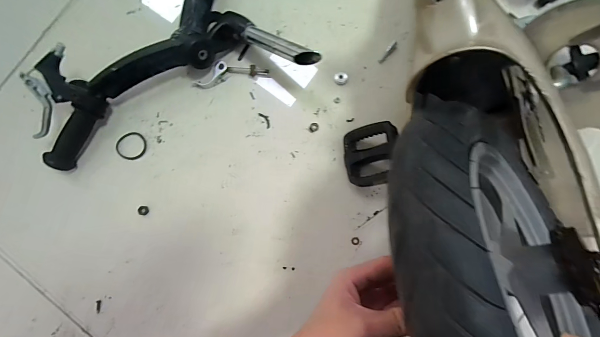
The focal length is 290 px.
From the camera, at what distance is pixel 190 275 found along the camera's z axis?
1.311ft

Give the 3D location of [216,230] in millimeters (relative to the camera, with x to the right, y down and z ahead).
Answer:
(-118, 88, 404)

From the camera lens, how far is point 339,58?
1.383 feet

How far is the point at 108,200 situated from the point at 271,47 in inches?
12.24

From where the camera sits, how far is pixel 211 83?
428 mm

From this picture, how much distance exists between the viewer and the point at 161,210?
0.411 m

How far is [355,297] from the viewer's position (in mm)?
247

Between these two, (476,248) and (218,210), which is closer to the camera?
(476,248)

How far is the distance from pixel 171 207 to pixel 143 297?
12.7 centimetres

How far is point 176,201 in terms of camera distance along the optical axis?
0.411 m

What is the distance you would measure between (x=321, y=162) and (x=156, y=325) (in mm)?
318

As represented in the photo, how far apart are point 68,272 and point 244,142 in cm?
30.6

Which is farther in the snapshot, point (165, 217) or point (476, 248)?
point (165, 217)

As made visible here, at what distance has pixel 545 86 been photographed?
0.203 metres

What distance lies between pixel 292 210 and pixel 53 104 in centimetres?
35.9

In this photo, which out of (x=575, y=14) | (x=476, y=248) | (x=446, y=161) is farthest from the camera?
(x=575, y=14)

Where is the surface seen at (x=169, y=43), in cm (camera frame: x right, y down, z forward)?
(-18.0, -17.3, 39.5)

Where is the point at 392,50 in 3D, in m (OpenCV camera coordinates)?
(0.134, -0.172, 0.415)

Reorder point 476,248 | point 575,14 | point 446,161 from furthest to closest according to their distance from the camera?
point 575,14, point 446,161, point 476,248

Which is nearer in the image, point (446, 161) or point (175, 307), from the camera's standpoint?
point (446, 161)

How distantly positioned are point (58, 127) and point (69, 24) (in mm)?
184

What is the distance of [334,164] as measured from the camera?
0.406m

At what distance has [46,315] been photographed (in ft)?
1.303
